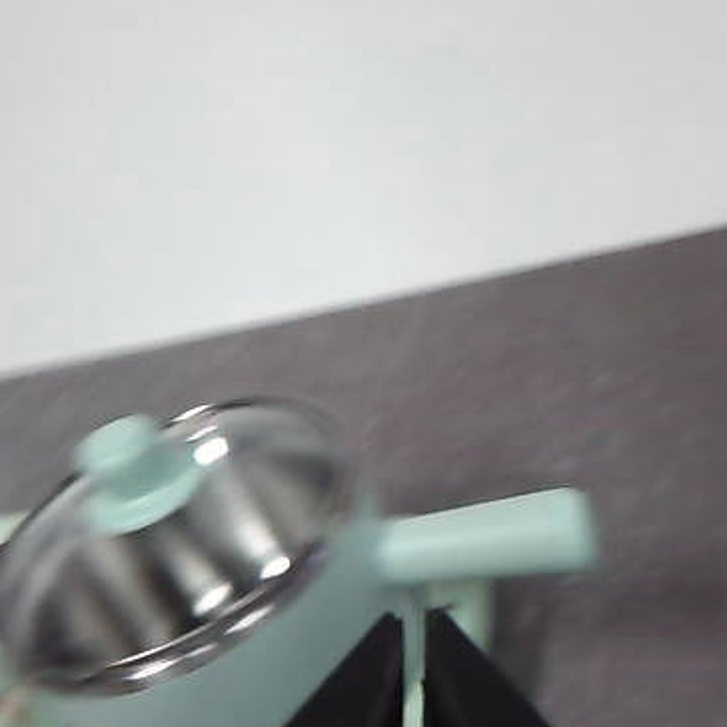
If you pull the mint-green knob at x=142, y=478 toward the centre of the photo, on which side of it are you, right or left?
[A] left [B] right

B

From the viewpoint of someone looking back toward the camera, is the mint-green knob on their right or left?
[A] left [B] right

B

